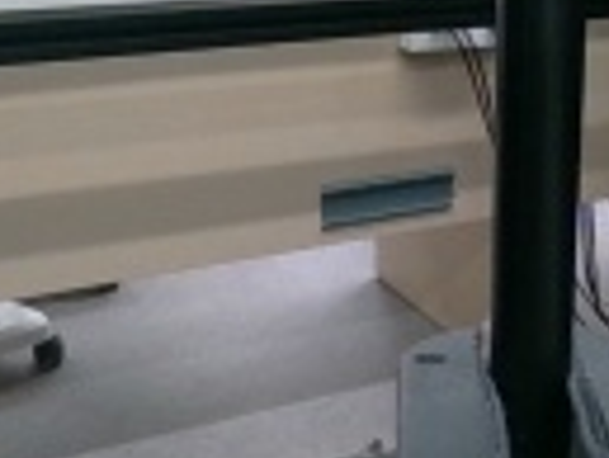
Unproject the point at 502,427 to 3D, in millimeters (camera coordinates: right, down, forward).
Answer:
(18, 18, 89)

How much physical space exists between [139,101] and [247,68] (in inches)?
5.69

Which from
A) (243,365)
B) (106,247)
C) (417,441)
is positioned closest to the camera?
(417,441)

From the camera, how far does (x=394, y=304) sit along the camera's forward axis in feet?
6.810

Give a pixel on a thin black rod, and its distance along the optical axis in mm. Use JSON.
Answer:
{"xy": [540, 148], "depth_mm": 93}

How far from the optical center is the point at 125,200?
137.7cm

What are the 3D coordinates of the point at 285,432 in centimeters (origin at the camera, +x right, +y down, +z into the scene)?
(-2.8, 32.7, 163.3)

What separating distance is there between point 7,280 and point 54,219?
10.1 cm

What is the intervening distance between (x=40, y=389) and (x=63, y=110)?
0.675 meters

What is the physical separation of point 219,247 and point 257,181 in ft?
0.350

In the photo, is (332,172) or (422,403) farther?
(332,172)

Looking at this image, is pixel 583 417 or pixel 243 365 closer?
pixel 583 417

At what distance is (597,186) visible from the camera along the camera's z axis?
1.637m

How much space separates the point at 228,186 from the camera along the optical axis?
4.666ft

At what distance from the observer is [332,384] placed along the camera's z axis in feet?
5.810

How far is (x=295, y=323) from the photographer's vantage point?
6.594 ft

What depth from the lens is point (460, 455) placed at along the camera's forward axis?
3.29 inches

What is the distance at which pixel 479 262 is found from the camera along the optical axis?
1782 mm
